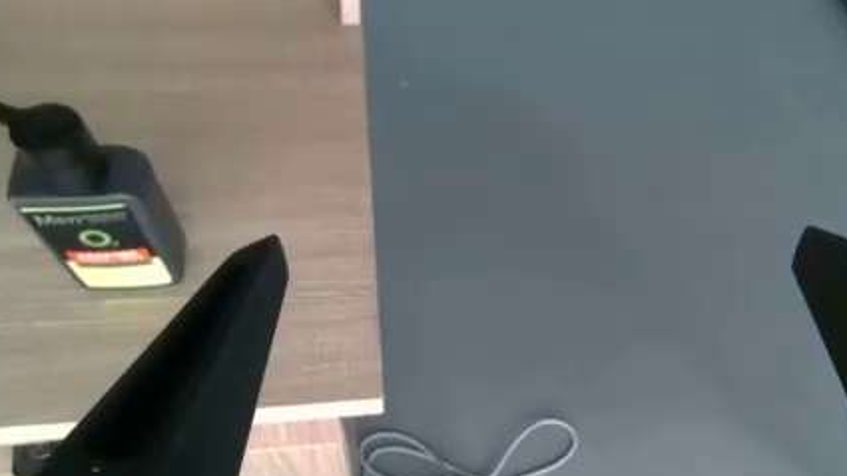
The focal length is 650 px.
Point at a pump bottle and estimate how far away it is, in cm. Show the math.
Location: (84, 214)
Edges: (36, 234), (134, 150)
Size in pixels = sqrt((134 - 36)^2 + (234 - 150)^2) = 129 px
True size: about 7.1 cm
Depth = focal length * true size / size in pixels = 650 * 7.1 / 129 = 35.8 cm
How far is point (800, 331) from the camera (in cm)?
131.8
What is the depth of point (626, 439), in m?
1.17
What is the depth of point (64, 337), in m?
0.40
